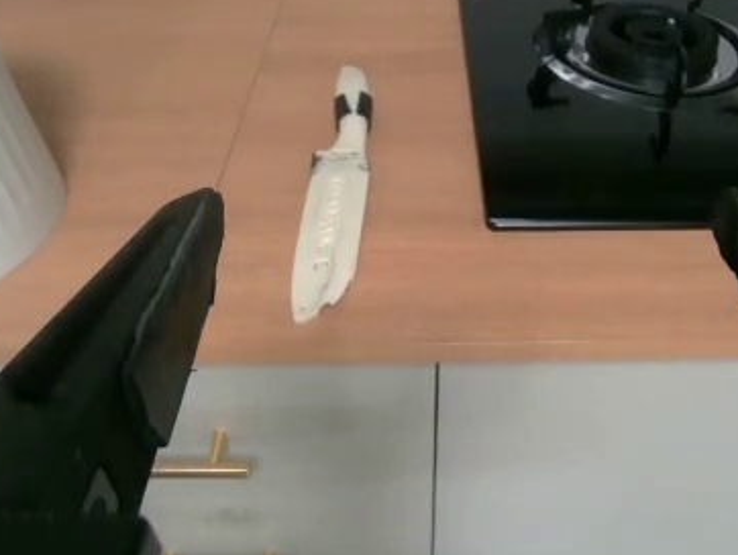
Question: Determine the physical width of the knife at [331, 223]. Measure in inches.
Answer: Close to 1.5 inches.

